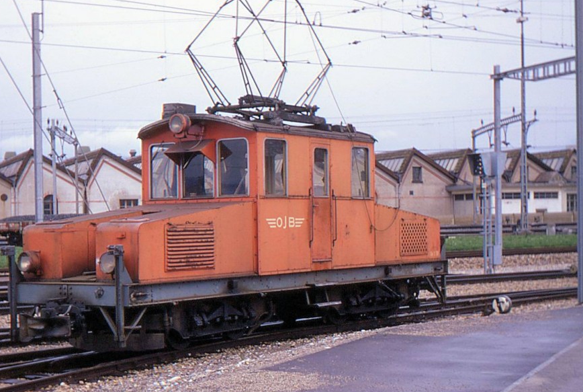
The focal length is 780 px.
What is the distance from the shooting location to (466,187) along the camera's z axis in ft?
207

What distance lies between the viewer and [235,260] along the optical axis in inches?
408

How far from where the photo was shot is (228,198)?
1063cm

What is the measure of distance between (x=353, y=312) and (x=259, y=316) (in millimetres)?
2327

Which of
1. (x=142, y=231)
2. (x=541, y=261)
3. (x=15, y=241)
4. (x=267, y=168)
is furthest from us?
(x=15, y=241)

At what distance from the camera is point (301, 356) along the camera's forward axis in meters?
9.57

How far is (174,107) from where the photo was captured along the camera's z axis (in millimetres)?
11214

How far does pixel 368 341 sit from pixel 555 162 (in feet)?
239

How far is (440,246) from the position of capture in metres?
14.7

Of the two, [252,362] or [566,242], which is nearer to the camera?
[252,362]

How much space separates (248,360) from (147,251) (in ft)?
6.30

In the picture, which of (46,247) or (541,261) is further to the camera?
(541,261)

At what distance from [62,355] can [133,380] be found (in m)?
2.04

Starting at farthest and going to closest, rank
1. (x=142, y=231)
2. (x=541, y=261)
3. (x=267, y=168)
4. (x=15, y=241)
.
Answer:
(x=15, y=241) > (x=541, y=261) > (x=267, y=168) > (x=142, y=231)

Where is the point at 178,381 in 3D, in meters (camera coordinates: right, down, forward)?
(-1.25, 2.07, 8.56)

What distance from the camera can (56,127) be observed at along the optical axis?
30.0 metres

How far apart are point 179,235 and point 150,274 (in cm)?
65

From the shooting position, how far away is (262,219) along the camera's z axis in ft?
34.8

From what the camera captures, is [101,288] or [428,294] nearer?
[101,288]

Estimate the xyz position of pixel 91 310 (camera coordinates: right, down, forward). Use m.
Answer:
(-2.46, 1.40, 9.41)

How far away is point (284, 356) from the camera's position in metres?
9.79

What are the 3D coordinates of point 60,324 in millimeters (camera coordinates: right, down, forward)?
(-2757, 1527, 9097)

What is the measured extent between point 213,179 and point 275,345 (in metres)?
2.53
